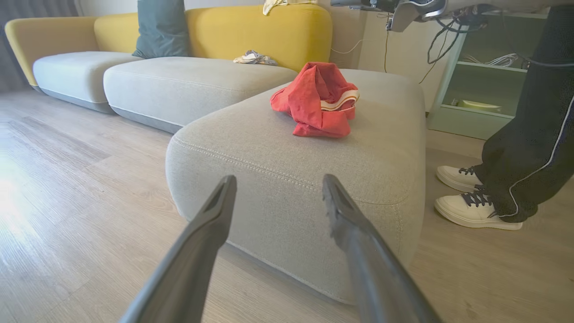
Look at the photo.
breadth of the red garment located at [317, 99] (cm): 15
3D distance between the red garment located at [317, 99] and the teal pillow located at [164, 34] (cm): 150
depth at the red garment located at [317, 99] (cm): 41
